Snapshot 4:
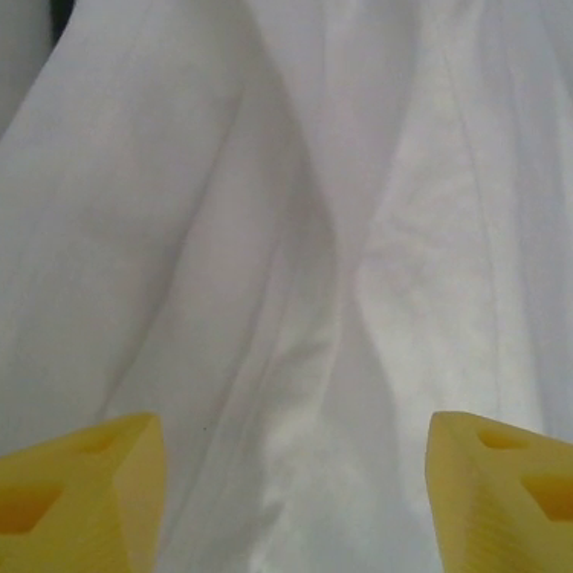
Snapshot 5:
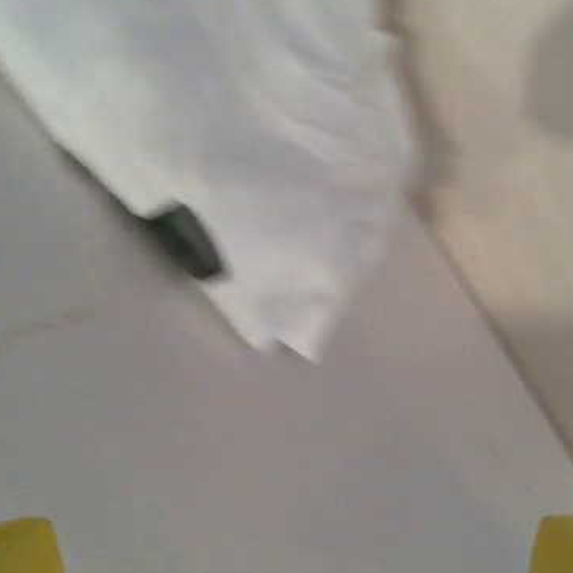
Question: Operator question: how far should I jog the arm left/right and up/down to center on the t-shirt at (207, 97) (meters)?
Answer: Left: 0.034 metres / up: 0.044 metres.

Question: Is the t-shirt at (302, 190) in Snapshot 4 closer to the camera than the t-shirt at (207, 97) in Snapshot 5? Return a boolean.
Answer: True

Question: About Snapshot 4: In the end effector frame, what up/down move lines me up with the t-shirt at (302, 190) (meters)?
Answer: Up: 0.010 metres.

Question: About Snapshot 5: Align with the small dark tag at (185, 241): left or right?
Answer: Left.

